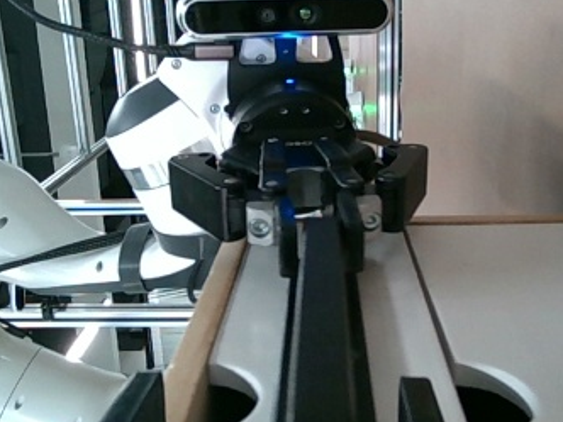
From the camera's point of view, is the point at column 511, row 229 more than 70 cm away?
No
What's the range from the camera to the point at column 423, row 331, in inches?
8.9 in
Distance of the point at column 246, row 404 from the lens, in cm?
20.7 cm
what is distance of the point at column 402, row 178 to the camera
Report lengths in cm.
29.0 cm
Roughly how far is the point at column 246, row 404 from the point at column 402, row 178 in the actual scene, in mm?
129 mm
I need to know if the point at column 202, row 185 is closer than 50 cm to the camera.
Yes
